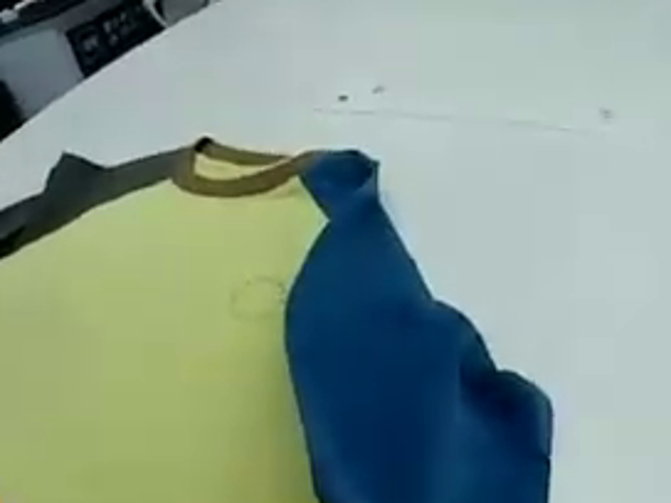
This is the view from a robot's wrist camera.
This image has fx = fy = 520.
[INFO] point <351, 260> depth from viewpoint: 27cm
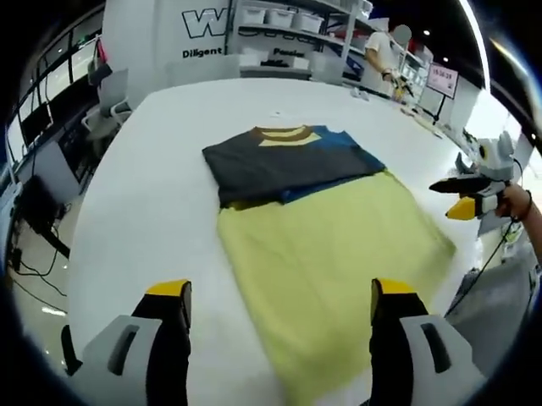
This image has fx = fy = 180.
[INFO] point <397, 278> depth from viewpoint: 18cm
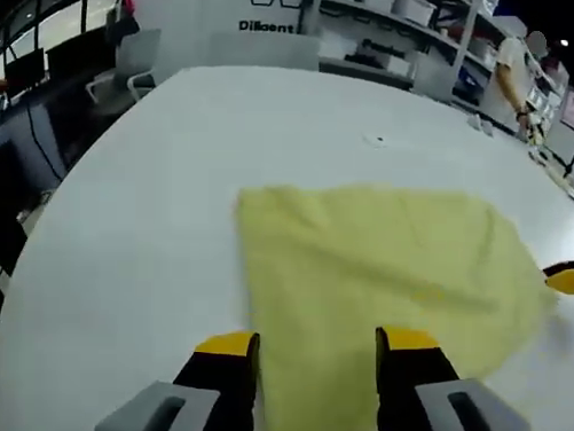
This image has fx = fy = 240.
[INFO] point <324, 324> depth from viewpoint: 15cm
